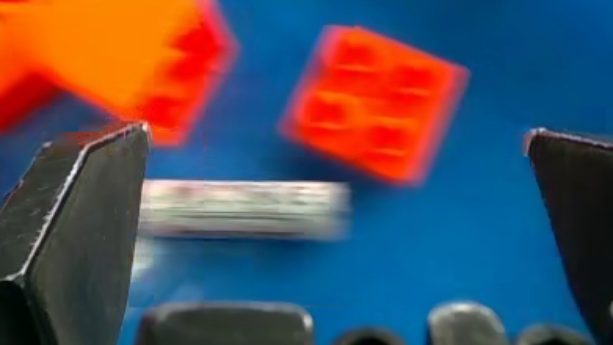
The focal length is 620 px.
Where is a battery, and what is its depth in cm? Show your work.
Location: (176, 209)
Edge pixels: (244, 238), (245, 183)
Span in pixels = sqrt((245 - 244)^2 + (238 - 183)^2) = 55 px
Physical span ≈ 1.2 cm
Depth = focal length * physical span / span in pixels = 620 * 1.2 / 55 = 13.5 cm
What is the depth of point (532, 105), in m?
0.144
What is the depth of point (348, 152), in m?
0.137
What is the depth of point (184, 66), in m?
0.141
